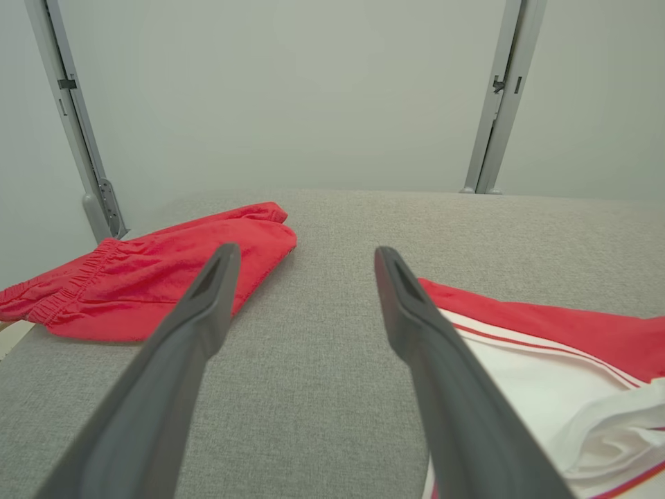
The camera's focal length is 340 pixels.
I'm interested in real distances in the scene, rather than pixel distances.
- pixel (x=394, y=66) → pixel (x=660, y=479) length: 29.9 inches
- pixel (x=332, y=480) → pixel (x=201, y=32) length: 32.9 inches
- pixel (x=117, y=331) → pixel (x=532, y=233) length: 17.1 inches
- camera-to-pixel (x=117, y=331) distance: 9.9 inches
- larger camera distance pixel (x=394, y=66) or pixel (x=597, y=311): pixel (x=394, y=66)
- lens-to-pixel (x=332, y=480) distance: 7.6 inches
